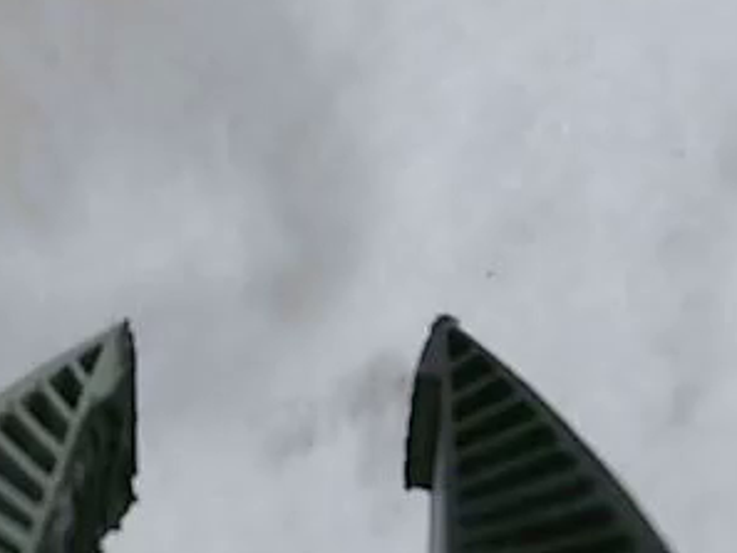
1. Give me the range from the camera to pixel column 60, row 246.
Approximately 13.2 cm.
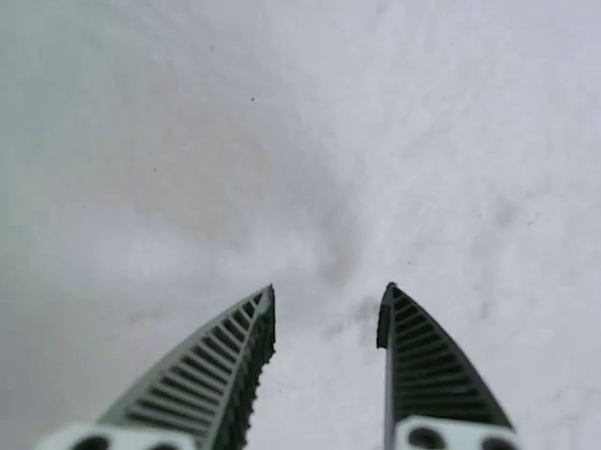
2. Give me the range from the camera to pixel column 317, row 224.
Approximately 13.3 cm.
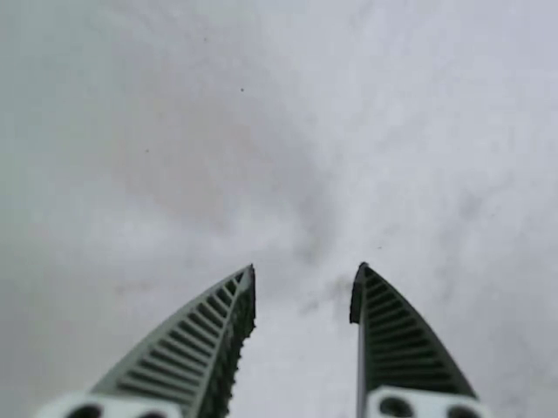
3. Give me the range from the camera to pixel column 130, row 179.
Approximately 13.1 cm.
